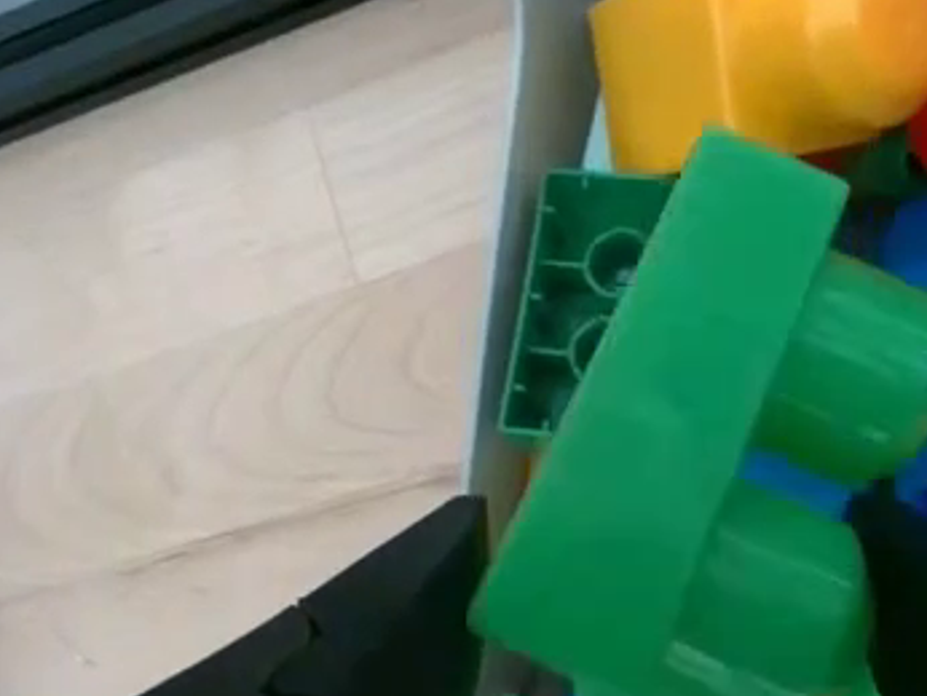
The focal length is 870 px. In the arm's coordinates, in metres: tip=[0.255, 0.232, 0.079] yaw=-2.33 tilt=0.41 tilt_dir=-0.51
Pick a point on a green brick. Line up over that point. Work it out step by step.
Green brick: pixel (708, 496)
Going straight down, the gripper lands at: (660, 521)
Offset right in the picture ≈ 0.005 m
Offset up in the picture ≈ 0.006 m
Picture right, in the arm's axes = (cos(yaw), sin(yaw)) = (cos(-2.33), sin(-2.33)) = (-0.688, -0.725)
Picture up, in the arm's axes = (-sin(yaw), cos(yaw)) = (0.725, -0.688)
Move = offset right × picture right + offset up × picture up = 0.005 × (-0.688, -0.725) + 0.006 × (0.725, -0.688) = (0.001, -0.008) m
Target = tip + move = (0.255, 0.232) + (0.001, -0.008) = (0.256, 0.224) m
Distance to move = √(0.001² + (-0.008)²) = 0.008 m
Lined up before the move (within 0.02 m)? 0.008 < 0.02, so yes
